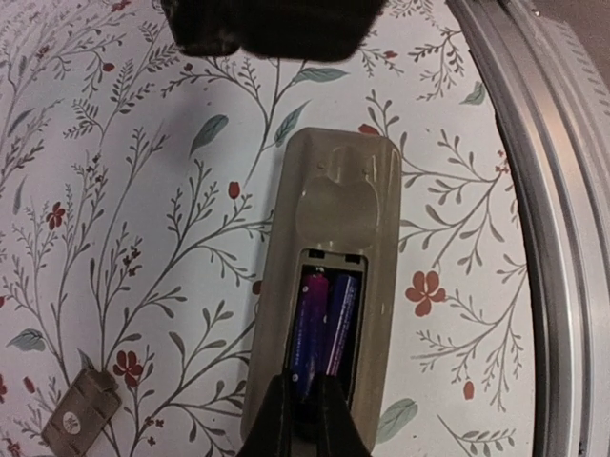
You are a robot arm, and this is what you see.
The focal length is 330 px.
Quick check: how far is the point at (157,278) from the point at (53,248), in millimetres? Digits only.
65
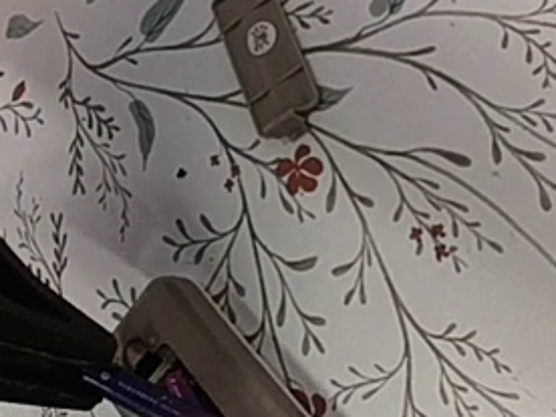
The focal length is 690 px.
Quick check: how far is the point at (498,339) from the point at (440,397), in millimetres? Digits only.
23
